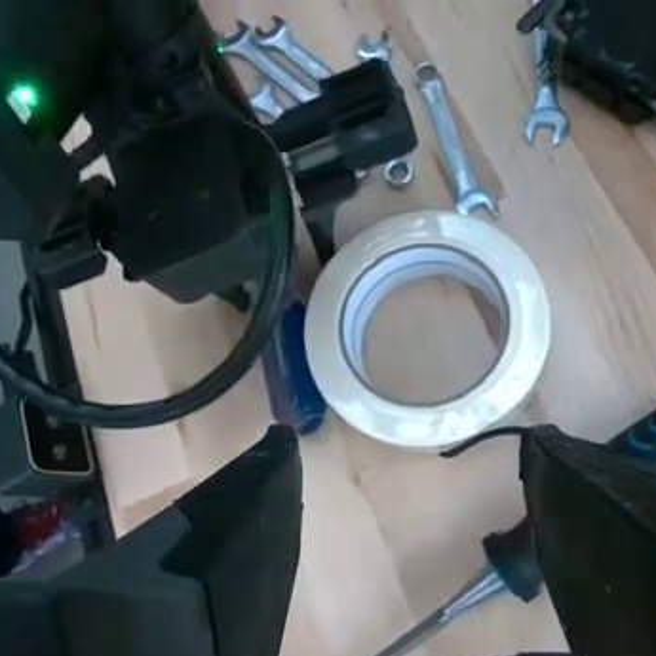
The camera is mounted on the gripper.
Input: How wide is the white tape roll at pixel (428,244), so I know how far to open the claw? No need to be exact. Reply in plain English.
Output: A grasp on the white tape roll at pixel (428,244) requires a jaw opening of about 114 mm.
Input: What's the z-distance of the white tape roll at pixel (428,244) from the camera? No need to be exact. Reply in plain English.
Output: The camera is separated from the white tape roll at pixel (428,244) by 302 mm.
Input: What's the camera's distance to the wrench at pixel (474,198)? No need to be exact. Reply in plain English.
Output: Relative to the camera, the wrench at pixel (474,198) sits at a depth of 338 mm.
